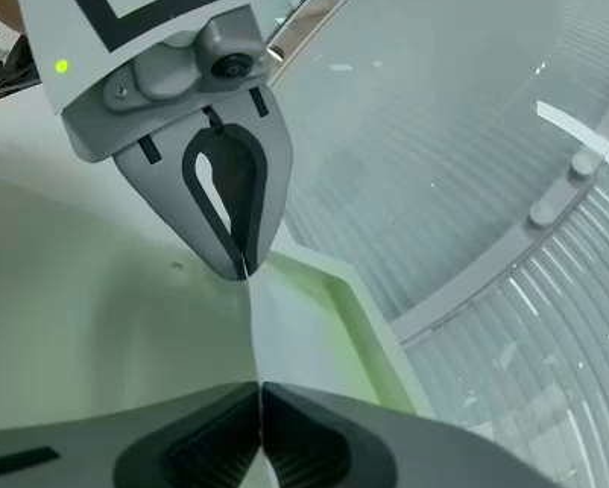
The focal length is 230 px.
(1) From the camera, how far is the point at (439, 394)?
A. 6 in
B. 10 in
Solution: B
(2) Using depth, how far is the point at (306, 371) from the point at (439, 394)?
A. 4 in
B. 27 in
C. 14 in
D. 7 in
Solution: D
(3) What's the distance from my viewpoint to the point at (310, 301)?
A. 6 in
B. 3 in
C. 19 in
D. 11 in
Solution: D
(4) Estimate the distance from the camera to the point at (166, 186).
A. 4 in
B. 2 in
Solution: A
